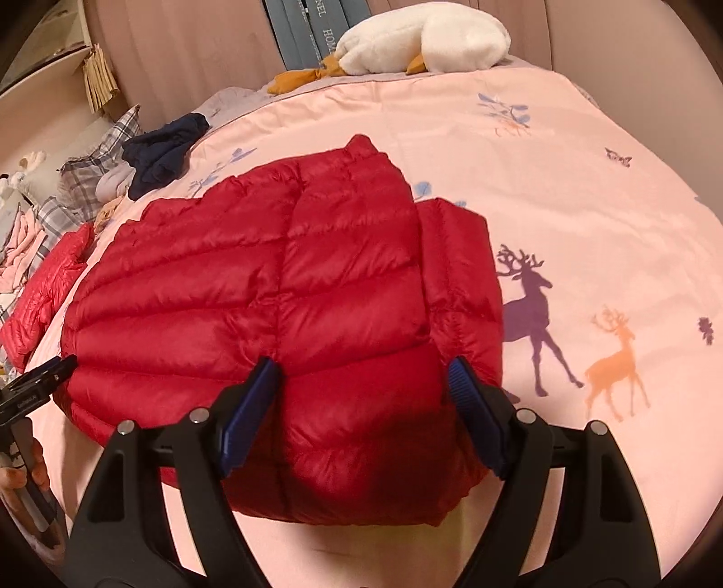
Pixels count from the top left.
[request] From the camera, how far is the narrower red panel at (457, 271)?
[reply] 5.2 inches.
